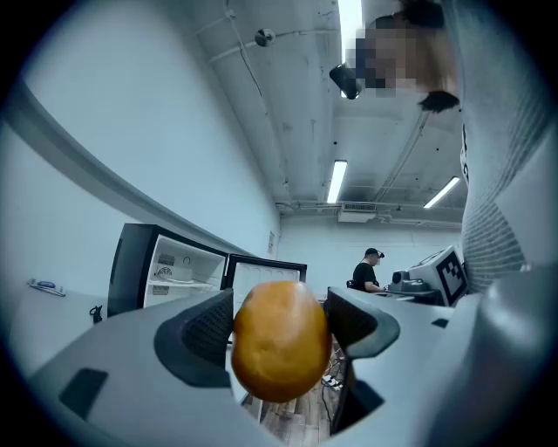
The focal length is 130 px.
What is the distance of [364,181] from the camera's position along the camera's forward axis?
2662 millimetres

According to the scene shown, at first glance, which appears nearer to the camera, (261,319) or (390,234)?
(261,319)

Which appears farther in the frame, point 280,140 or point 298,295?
point 280,140

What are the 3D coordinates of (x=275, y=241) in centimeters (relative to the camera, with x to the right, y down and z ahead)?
(-14.5, 48.8, 353.1)

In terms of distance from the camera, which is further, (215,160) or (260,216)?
(260,216)

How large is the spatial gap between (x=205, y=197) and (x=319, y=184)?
2.459 metres

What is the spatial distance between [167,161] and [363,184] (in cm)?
350.2

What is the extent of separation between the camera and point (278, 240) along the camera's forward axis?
380.5 centimetres

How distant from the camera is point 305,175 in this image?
2.731 metres

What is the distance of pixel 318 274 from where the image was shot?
10.469 ft

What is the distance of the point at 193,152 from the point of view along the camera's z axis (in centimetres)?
104.0

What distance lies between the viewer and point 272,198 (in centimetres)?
326.2

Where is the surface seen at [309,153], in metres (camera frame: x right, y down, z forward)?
(0.551, -1.314, 2.262)

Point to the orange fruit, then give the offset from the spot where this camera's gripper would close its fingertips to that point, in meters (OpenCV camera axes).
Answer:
[279,340], offset (-0.009, 0.012, -0.051)

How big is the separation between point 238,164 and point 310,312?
206.4 centimetres

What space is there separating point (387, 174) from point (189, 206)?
356.1 cm

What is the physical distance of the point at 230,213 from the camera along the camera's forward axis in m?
1.711

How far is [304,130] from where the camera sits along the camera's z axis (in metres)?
1.882
